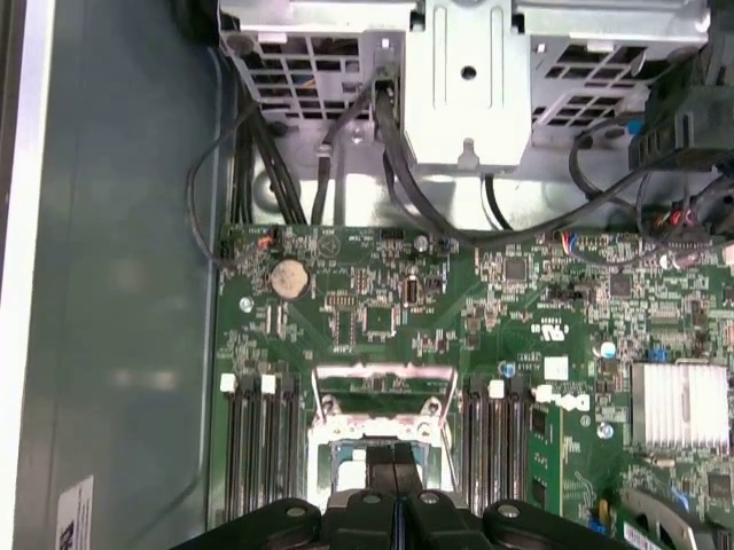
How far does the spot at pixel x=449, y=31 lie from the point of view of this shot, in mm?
174 millimetres
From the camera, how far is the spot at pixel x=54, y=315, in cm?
11.9 centimetres
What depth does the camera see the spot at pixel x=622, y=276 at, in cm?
24.8 centimetres
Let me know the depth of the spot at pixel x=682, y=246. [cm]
24.8 centimetres
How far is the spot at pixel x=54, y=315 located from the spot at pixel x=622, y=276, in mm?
258 millimetres
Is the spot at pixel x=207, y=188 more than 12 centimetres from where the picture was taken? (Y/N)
Y
